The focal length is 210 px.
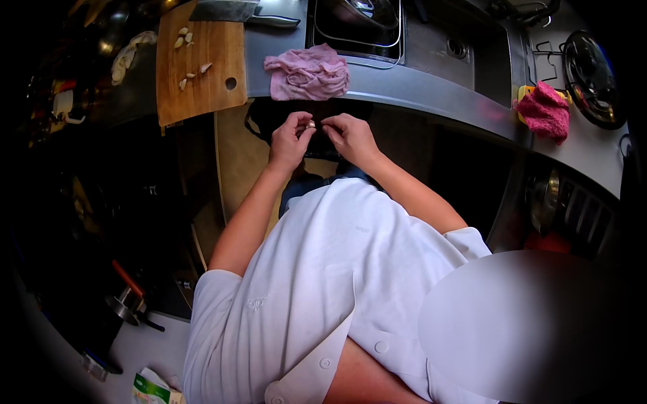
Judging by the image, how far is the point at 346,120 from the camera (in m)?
0.381

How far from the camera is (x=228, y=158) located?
1.217 metres

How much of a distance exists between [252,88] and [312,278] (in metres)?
0.420

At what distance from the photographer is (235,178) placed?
4.246 ft

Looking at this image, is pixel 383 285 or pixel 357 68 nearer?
pixel 383 285

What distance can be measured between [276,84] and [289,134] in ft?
0.429

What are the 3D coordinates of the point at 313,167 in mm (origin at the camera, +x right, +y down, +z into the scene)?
(-42, -238, 1316)

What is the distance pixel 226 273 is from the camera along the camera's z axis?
11.98 inches

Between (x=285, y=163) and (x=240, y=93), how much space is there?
0.636 feet

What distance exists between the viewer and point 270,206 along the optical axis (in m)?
0.402

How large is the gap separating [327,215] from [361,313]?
5.78 inches

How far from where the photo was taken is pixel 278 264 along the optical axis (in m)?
0.238

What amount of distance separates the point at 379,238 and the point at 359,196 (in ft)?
0.327

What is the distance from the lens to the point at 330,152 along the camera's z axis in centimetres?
55.4

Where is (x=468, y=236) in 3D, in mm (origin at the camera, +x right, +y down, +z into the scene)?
(244, 53, 274)

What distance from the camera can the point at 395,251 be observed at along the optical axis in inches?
8.73

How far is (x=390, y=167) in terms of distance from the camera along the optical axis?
0.391m

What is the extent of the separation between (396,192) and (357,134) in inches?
5.41

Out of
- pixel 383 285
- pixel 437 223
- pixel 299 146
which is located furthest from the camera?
pixel 299 146

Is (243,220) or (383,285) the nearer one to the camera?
(383,285)

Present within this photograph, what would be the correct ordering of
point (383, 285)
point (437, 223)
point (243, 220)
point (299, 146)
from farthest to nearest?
point (299, 146), point (243, 220), point (437, 223), point (383, 285)

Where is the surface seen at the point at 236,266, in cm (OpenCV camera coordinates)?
(-14.6, 10.9, 32.8)
